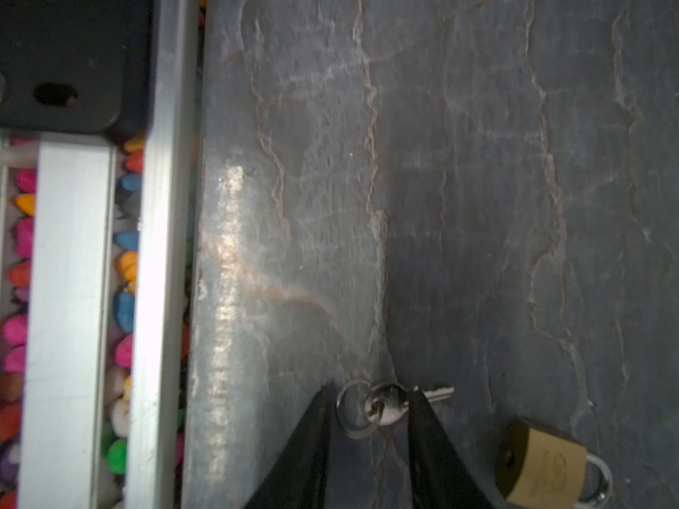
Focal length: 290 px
> depth from camera for the shut brass padlock @ (542,469)
Measure in mm.
92 mm
> Is the camera closer to the small silver key @ (390,407) than to pixel (290,447)? Answer yes or no.
no
> Let me check the distance from pixel (290,447) to the shut brass padlock @ (542,469). Measure in mm.
86 mm
